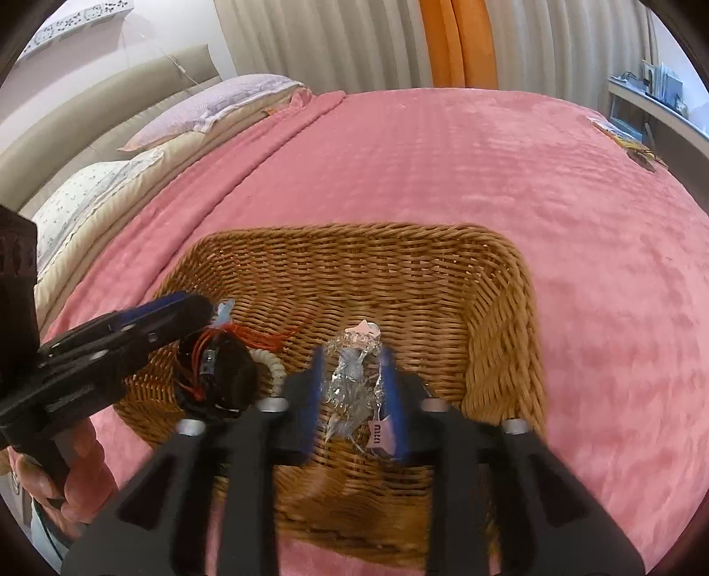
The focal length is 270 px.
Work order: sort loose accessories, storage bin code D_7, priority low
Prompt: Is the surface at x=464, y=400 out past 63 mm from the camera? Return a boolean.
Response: true

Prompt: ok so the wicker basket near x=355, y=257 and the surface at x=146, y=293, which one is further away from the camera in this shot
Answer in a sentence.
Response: Between the wicker basket near x=355, y=257 and the surface at x=146, y=293, the one lying at greater depth is the surface at x=146, y=293.

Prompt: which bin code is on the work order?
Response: D_7

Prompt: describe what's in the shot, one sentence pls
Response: A black gripper reaches over a brown wicker basket holding a few small items, set on a pink bedspread with pillows and curtains behind.

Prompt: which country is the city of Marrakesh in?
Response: Marrakesh is in Morocco.

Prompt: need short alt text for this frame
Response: Gripper over a wicker basket

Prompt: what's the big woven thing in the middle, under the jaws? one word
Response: Basket

